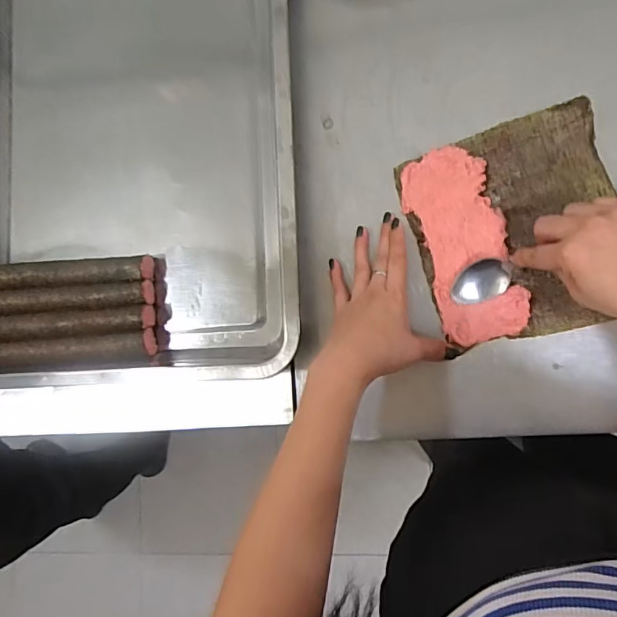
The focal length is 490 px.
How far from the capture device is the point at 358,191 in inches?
18.97

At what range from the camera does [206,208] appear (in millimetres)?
523

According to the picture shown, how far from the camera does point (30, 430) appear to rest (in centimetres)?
57.7

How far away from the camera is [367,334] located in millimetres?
394

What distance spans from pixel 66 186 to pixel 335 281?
0.33 m

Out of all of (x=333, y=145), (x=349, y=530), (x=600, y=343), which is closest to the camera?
(x=600, y=343)

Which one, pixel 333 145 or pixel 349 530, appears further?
pixel 349 530

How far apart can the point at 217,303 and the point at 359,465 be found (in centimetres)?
84.9

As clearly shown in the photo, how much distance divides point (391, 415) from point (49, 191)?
451 millimetres

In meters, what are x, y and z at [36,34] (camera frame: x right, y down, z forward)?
(-0.313, -0.319, 0.598)

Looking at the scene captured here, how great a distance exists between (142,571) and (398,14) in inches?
57.70

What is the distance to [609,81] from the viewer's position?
0.44 meters

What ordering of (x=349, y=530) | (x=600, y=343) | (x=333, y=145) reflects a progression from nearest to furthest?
(x=600, y=343) → (x=333, y=145) → (x=349, y=530)

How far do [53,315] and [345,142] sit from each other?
0.34 m

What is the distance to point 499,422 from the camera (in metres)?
0.45

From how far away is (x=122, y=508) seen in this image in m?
1.37

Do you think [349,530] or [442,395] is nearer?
[442,395]

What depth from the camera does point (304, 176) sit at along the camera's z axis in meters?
0.50

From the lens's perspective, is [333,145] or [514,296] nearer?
[514,296]

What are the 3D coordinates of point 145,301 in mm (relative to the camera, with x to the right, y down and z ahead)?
(-163, -7, 515)

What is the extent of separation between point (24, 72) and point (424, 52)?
1.494 feet

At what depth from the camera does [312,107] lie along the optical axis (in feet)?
1.65

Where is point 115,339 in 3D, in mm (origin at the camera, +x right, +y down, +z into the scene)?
(-191, 31, 512)
